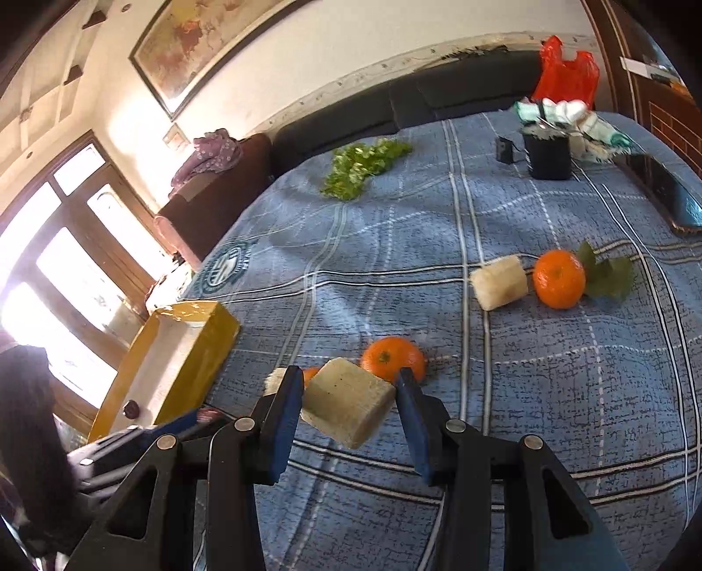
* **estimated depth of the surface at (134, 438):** 0.123 meters
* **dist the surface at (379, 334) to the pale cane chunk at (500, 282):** 0.091 meters
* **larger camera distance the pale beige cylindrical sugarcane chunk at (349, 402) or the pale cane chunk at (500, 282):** the pale cane chunk
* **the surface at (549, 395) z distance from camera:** 0.110 meters
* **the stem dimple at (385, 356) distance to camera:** 0.152 meters
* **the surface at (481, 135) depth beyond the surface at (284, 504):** 0.196 meters
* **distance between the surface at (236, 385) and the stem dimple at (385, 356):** 0.159 meters
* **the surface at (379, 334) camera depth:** 0.190 meters
